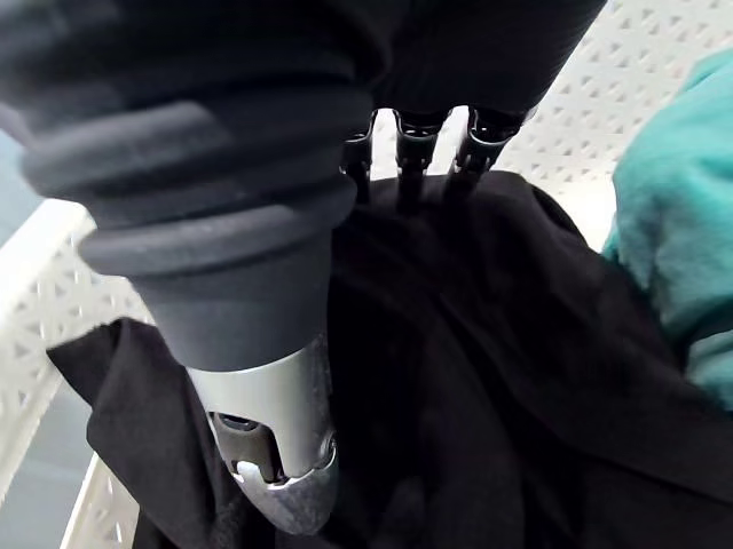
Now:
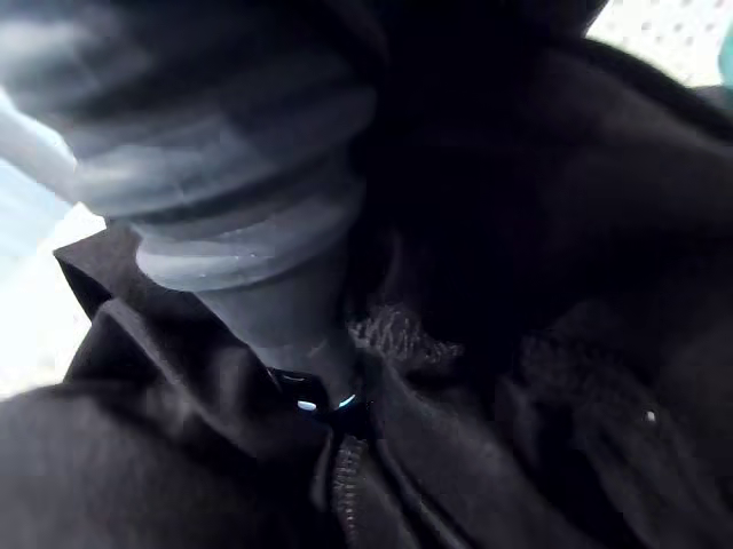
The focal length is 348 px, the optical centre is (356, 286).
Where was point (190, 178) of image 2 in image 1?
moved
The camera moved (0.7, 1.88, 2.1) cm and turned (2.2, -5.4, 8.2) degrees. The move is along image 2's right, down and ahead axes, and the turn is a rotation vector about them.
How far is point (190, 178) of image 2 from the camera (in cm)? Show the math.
Same point in image 1: it moved, so can't triangulate
Depth by eye ≈ 4.7 cm
